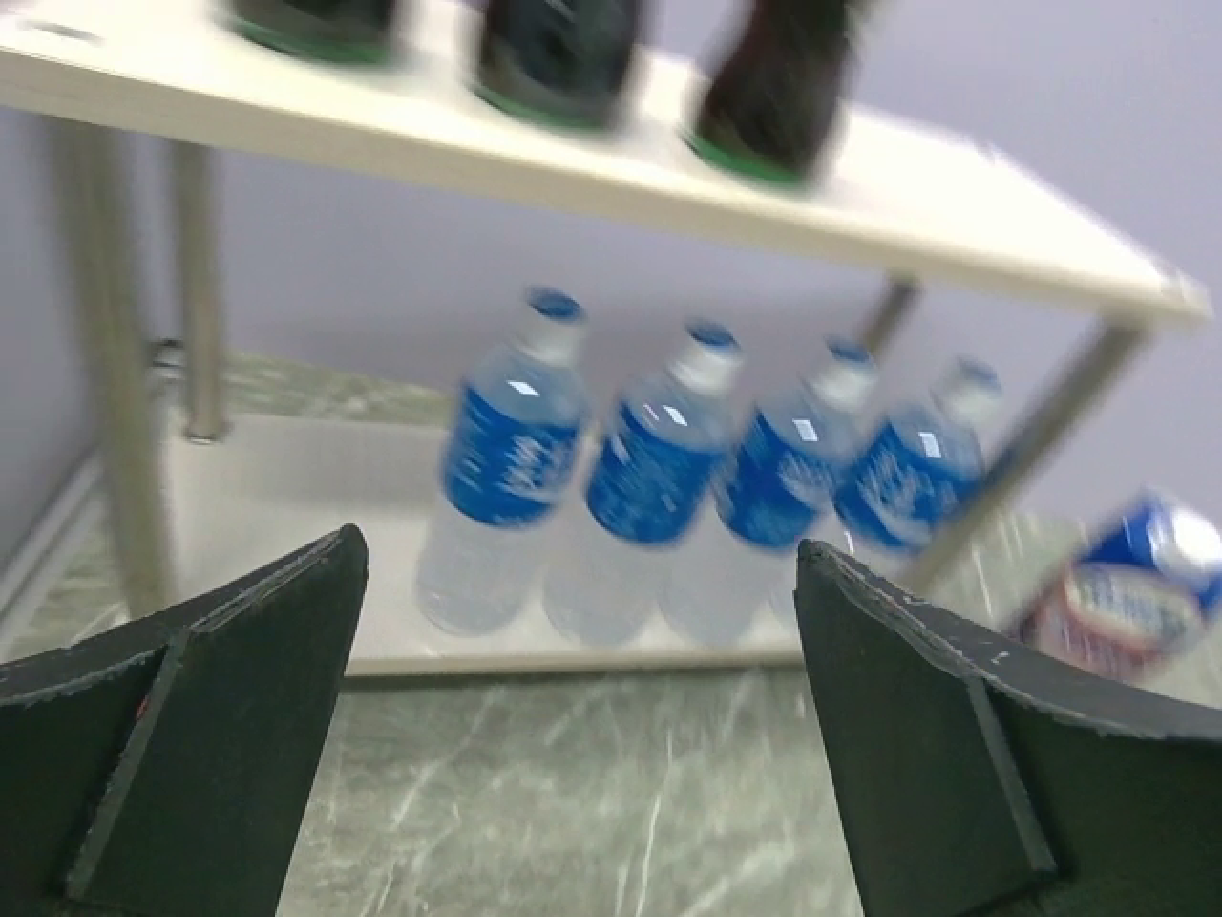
The true width of the white cap @ 707,363 is 2.8 cm.
The purple juice carton @ 1135,600 appears at a camera distance of 43.0 cm.
